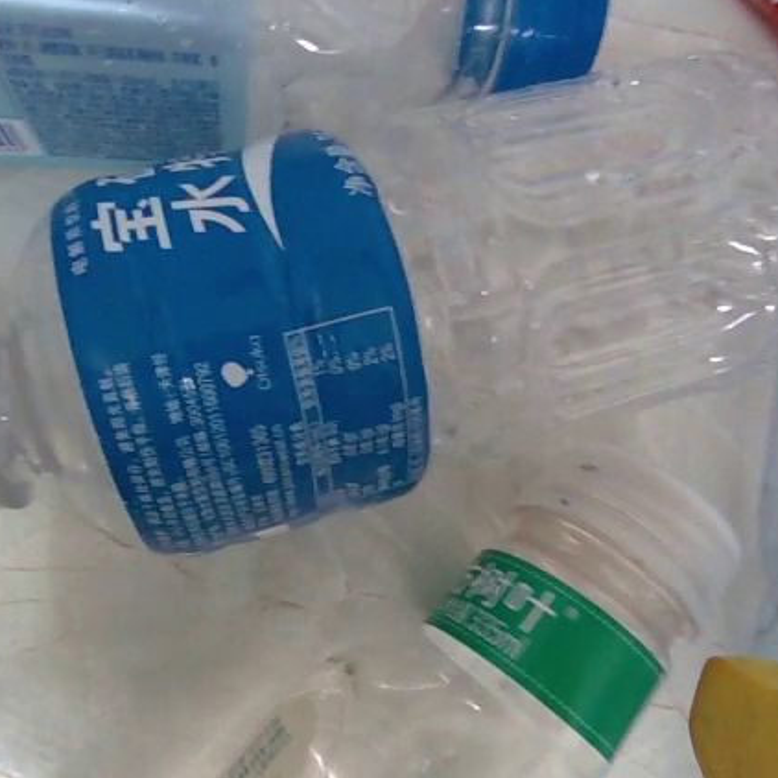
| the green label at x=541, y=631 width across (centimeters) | 1.8 |
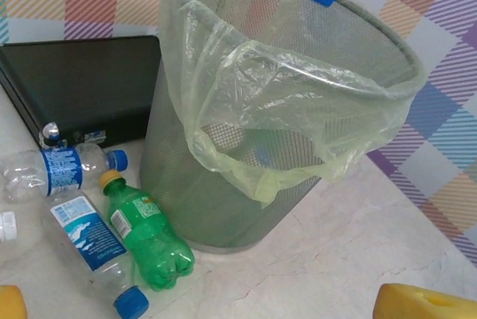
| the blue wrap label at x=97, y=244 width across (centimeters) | 4.1 |
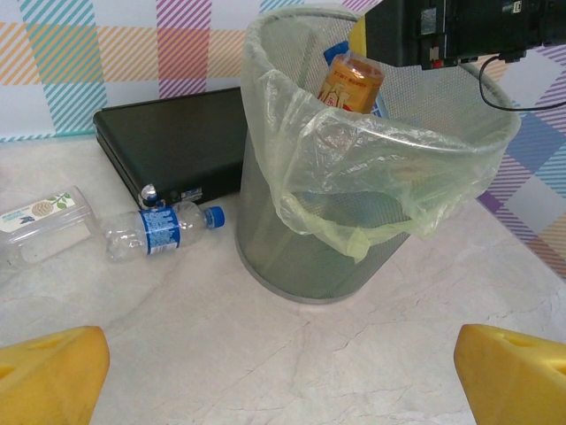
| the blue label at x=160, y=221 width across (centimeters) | 3.9 |
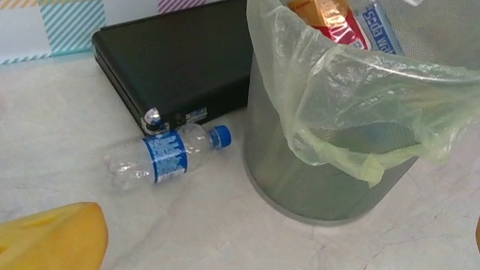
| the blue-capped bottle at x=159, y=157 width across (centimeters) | 5.5 |
